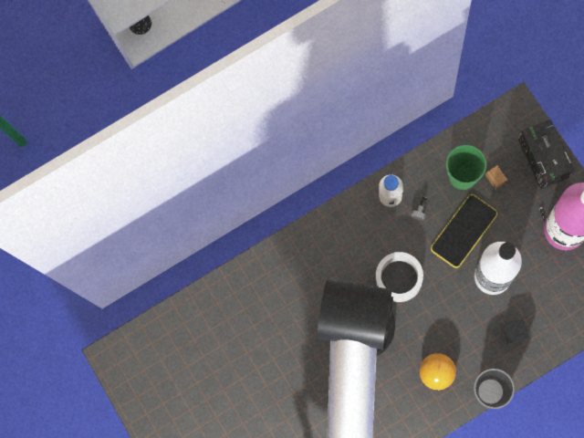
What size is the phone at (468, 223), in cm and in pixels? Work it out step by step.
Actual span ~ 14.8 cm
Endpoints: (442, 259), (484, 203)
Span in the image = sqrt((484 - 442)**2 + (259 - 203)**2) = 70 px
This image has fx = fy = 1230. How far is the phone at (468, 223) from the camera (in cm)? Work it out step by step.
Distance from the camera = focal length * actual span / span in the image = 1230 * 14.8 / 70 = 260.1 cm
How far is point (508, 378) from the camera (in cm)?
241.1
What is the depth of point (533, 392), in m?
3.181
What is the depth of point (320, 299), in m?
2.551
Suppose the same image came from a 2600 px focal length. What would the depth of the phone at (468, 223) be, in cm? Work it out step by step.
Distance from the camera = focal length * actual span / span in the image = 2600 * 14.8 / 70 = 549.7 cm
